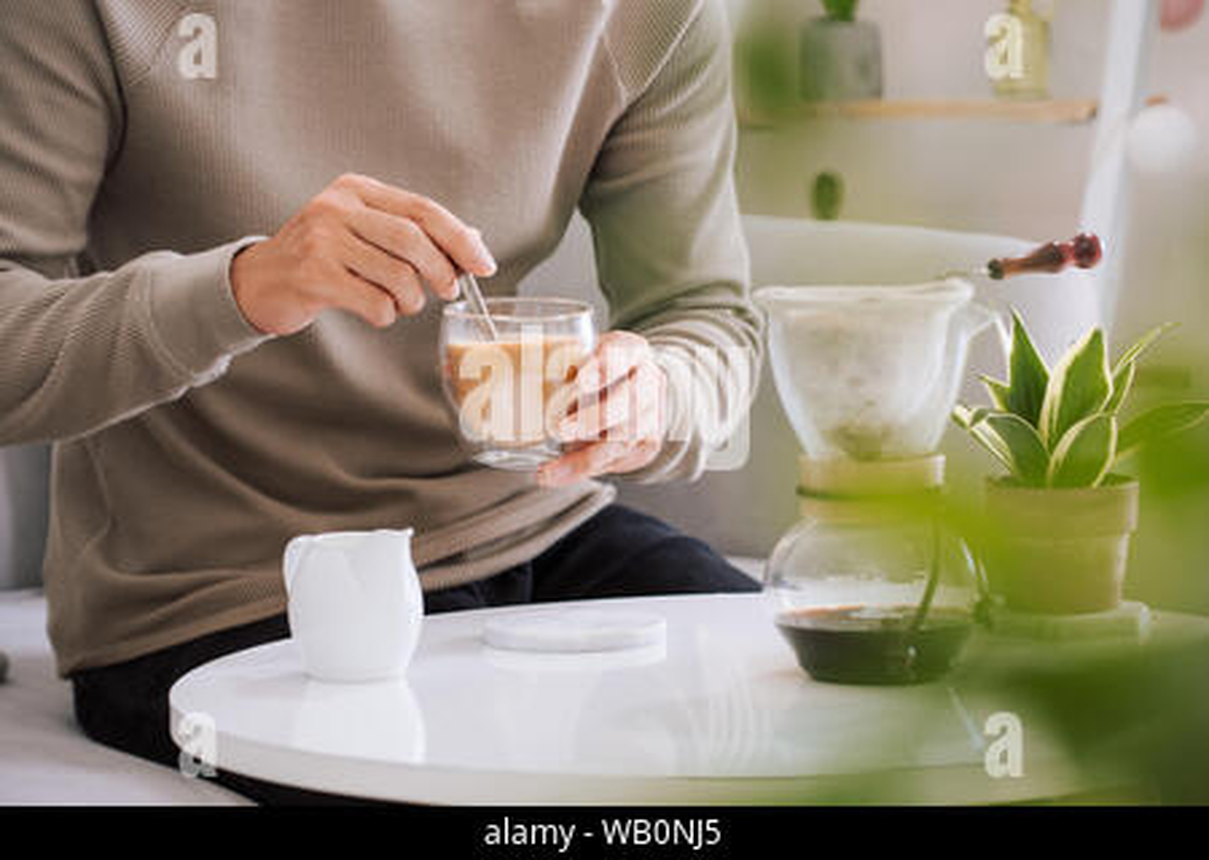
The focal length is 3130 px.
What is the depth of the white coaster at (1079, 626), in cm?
159.1
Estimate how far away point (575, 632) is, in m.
1.804
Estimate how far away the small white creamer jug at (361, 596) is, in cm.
172.3
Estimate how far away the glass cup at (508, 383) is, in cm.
175.4
